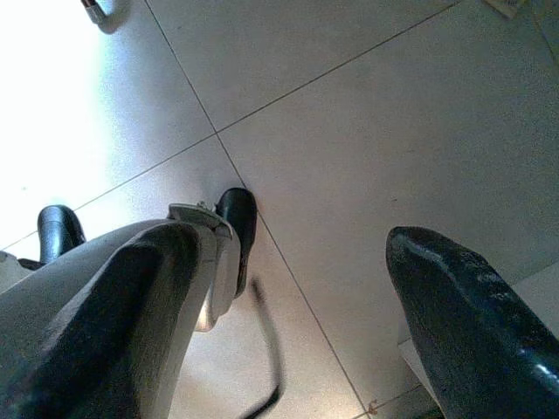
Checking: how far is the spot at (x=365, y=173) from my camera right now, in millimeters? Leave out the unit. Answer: 637
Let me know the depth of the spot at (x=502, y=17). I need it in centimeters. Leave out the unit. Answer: 61.8
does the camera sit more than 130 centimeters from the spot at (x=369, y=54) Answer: no
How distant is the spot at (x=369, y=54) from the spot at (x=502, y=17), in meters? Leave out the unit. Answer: 0.243
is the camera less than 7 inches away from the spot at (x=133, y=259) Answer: yes
